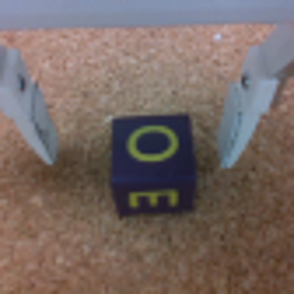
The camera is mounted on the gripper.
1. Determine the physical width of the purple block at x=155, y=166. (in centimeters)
3.2 cm.
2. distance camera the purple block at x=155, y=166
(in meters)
0.146 m.
